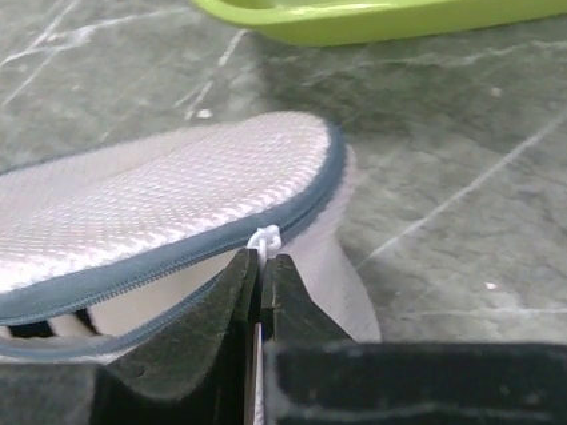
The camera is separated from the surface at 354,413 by 0.032 meters.
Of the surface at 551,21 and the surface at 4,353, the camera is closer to the surface at 4,353.
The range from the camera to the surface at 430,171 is 0.324 meters.
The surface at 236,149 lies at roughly 0.194 meters from the camera.
